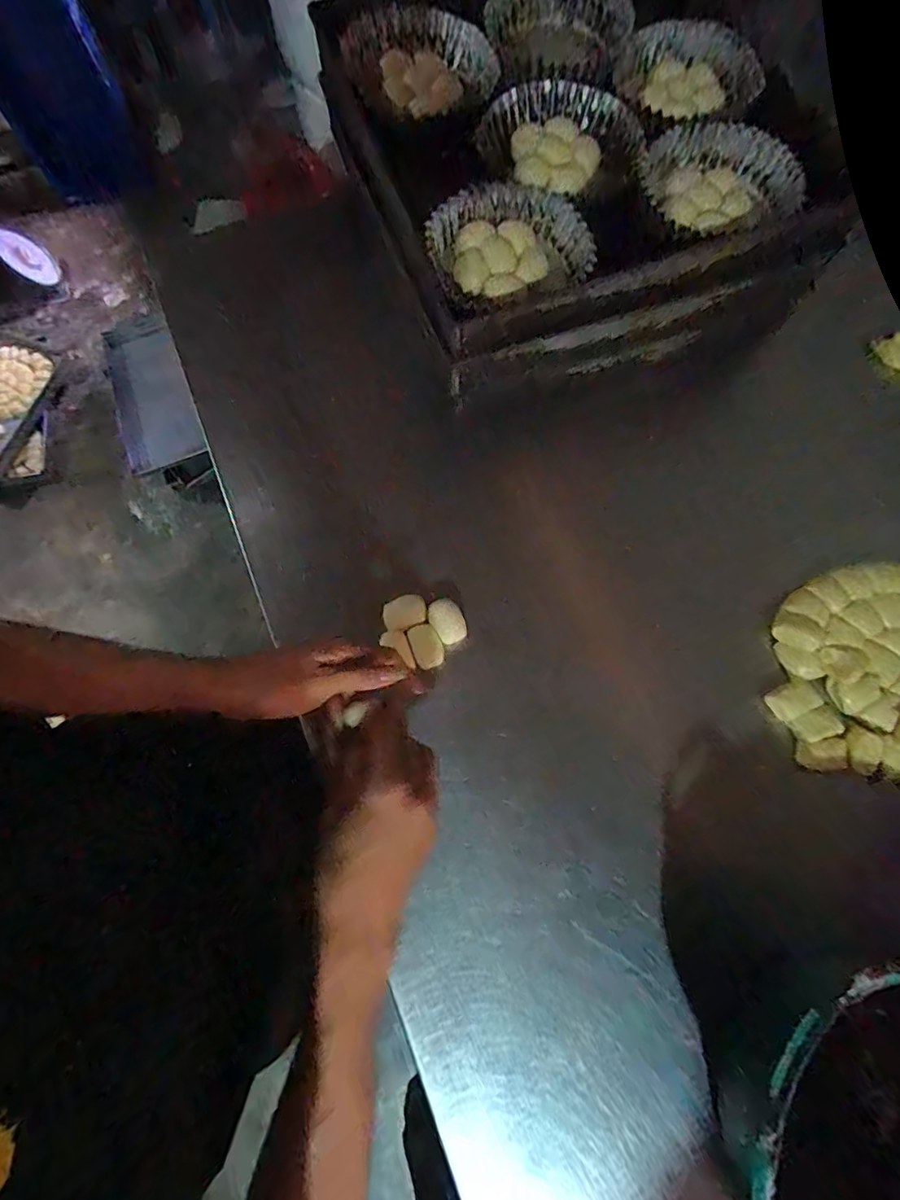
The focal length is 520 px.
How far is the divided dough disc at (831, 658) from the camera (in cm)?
51.0
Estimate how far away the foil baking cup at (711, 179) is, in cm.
52.5
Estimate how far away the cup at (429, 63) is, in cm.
56.8
